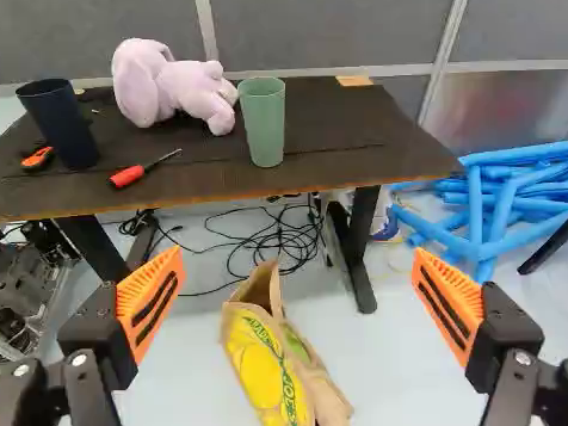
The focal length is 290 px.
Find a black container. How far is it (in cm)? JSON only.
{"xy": [50, 102], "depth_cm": 49.7}
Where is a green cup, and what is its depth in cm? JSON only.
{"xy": [259, 130], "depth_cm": 54.9}
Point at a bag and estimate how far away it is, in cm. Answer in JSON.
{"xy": [302, 408], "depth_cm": 63.0}
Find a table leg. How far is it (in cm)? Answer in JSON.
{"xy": [85, 232], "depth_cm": 79.2}
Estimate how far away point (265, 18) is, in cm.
87.9
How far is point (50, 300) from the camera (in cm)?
96.9
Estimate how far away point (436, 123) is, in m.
1.300
